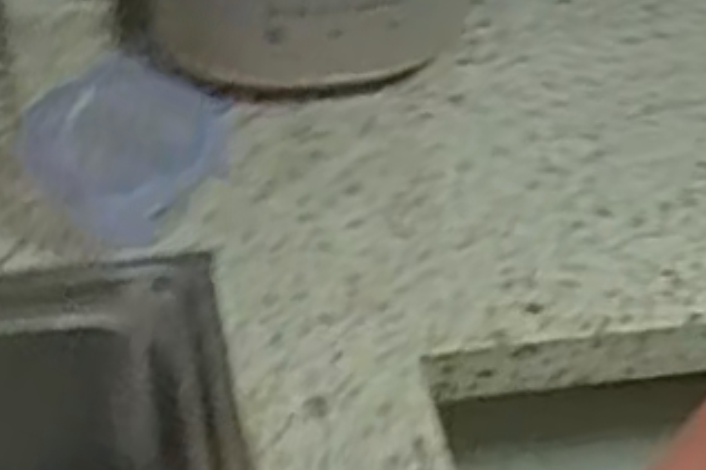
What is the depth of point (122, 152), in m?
0.849
